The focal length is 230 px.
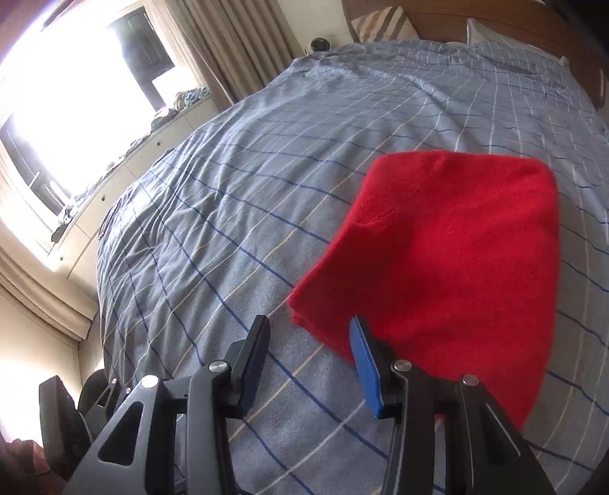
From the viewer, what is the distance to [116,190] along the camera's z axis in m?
1.253

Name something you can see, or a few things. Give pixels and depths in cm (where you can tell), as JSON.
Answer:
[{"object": "flat red rectangle", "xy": [449, 259]}, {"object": "bright window", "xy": [69, 99]}, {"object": "cluttered white cabinet", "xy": [126, 164], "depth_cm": 123.2}]

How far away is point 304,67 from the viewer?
77.4 centimetres

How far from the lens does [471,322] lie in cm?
11.6

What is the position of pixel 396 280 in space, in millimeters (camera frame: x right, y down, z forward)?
(60, 13, 149)

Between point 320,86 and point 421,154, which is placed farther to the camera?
point 320,86

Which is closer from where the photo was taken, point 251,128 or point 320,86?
point 251,128

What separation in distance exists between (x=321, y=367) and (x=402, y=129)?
0.331 metres

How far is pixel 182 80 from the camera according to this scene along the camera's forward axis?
60.81 inches

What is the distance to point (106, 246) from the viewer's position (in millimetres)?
421

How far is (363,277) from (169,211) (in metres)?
0.375

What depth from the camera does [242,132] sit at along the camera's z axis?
1.442ft

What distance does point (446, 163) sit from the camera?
0.587 ft

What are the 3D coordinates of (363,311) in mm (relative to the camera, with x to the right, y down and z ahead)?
(37, 32, 147)

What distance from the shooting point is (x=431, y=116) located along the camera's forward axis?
0.291 meters

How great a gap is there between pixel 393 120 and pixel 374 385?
0.381 meters

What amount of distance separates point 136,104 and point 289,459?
282.9 centimetres
